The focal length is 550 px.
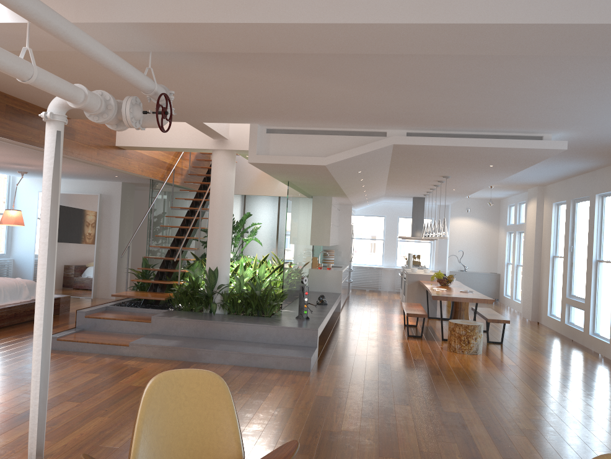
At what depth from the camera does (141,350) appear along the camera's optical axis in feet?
20.5

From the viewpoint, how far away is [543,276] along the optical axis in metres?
10.7

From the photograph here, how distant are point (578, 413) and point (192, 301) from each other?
15.6 ft

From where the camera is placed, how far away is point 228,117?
5930 mm

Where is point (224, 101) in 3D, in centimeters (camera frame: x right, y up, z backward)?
(-77, 121, -520)

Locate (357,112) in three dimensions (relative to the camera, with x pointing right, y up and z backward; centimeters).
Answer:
(51, 114, -537)

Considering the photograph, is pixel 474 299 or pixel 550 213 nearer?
pixel 474 299

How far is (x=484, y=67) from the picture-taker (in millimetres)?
3792

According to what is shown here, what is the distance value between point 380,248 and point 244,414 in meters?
11.8

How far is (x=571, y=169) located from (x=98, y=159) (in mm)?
6924

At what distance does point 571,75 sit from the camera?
3.88 metres

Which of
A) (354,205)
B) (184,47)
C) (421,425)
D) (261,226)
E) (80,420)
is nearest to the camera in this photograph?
(184,47)

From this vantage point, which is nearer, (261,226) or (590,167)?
(590,167)

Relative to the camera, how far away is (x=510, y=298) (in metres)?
13.2

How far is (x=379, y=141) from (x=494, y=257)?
1002cm

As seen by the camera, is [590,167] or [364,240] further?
[364,240]

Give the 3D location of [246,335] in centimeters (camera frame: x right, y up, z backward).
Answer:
(-72, -129, -669)

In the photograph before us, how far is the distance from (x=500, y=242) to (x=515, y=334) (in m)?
5.85

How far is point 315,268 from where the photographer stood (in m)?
11.1

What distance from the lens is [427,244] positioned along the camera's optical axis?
1576 cm

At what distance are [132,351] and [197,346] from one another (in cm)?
74

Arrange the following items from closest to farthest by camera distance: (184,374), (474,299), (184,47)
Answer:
(184,374)
(184,47)
(474,299)

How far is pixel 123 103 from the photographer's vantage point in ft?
11.9
